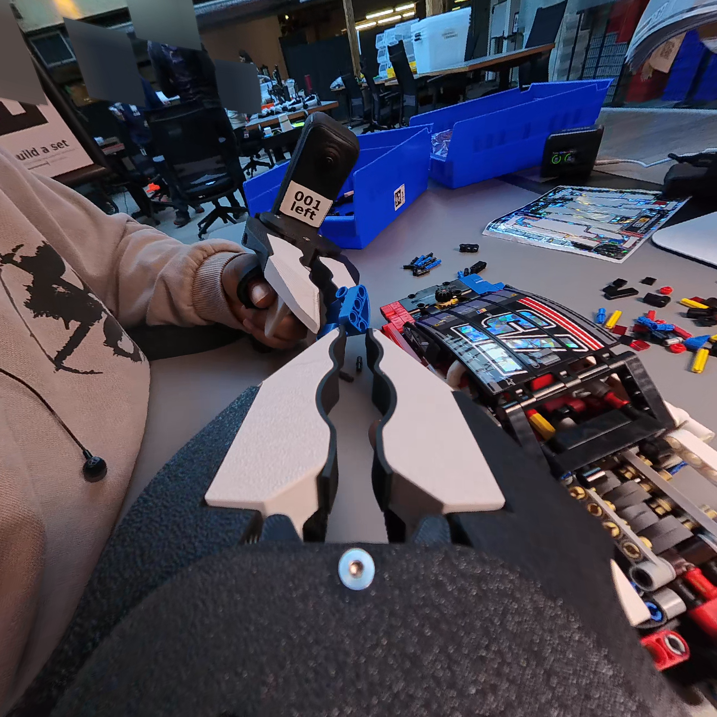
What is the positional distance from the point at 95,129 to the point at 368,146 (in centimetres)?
572.3

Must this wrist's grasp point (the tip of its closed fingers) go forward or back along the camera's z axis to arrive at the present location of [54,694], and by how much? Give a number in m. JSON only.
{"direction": "back", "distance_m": 0.112}

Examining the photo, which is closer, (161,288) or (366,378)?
(366,378)

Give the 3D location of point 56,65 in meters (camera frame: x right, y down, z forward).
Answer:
(-4.281, -4.148, 4.265)

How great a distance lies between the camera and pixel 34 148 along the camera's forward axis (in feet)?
1.697

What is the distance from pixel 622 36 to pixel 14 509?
5950 mm

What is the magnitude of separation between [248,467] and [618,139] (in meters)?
4.135

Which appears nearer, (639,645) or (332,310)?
(639,645)

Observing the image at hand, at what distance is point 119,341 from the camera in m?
0.303

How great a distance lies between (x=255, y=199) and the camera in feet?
1.606

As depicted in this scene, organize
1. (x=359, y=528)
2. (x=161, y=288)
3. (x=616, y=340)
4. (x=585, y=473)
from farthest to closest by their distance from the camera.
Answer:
(x=161, y=288)
(x=359, y=528)
(x=616, y=340)
(x=585, y=473)

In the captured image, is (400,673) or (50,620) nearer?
(400,673)

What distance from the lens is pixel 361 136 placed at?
595mm

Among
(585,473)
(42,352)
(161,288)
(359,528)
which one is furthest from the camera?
(161,288)

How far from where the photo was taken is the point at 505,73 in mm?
2615

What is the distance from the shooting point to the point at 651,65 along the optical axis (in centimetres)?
32.2

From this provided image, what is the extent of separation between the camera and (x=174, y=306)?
326 mm

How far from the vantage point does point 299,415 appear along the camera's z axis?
0.085m

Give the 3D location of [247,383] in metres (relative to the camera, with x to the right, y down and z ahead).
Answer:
(-0.105, 0.024, 0.285)

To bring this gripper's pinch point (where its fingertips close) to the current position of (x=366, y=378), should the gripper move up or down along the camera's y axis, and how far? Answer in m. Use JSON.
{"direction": "down", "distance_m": 0.032}

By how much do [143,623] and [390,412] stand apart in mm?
64

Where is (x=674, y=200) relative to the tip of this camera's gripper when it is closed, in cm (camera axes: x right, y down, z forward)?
(39.0, -18.1, 21.9)

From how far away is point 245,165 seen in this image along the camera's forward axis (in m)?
3.928

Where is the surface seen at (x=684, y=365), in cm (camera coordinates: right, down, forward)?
(22.5, 0.5, 20.7)

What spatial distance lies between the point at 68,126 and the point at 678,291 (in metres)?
0.905

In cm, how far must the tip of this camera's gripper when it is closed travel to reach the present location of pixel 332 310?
2.8

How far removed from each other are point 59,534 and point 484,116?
0.701 metres
